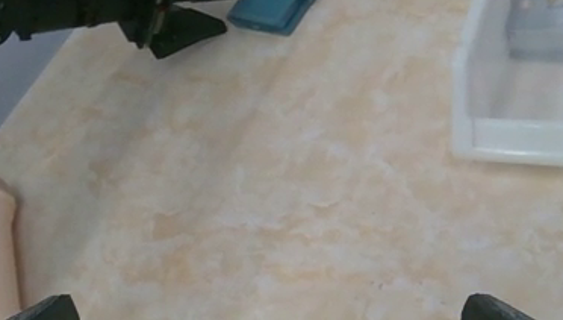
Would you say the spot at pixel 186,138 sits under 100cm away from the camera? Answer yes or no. Yes
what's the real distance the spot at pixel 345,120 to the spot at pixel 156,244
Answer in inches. 7.7in
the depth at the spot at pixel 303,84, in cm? 60.3cm
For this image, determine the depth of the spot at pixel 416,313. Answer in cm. 43.3cm
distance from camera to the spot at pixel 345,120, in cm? 55.6cm
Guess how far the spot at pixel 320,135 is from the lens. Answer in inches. 22.0in
